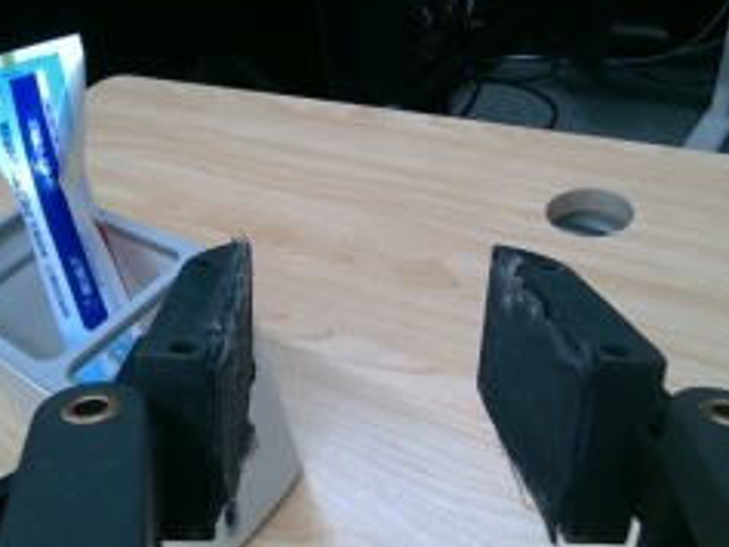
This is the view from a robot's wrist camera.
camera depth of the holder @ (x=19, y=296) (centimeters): 26.5
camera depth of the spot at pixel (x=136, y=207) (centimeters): 49.8
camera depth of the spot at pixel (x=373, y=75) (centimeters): 171.2
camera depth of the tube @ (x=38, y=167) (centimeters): 24.0
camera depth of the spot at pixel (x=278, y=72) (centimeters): 167.5
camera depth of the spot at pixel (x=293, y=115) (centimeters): 56.7
